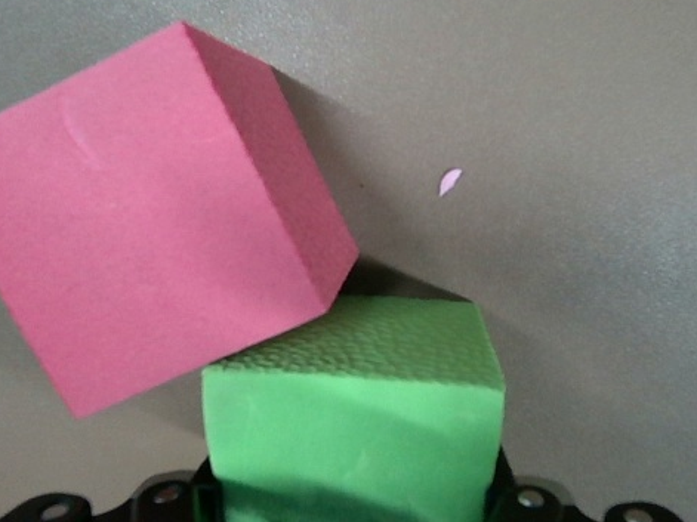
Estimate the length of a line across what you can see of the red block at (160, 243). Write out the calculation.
Actual size ≈ 5.8 cm
Edge pixels: (74, 75), (219, 357)
Size in the image = √((219 - 74)² + (357 - 75)²) = 317 px
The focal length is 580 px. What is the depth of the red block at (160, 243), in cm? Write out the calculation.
Distance from the camera = focal length × actual size / size in the image = 580 × 5.8 / 317 = 10.6 cm
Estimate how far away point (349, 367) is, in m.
0.115
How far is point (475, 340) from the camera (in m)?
0.133
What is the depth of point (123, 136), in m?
0.104
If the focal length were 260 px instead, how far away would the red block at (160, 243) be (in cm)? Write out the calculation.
Distance from the camera = focal length × actual size / size in the image = 260 × 5.8 / 317 = 4.8 cm
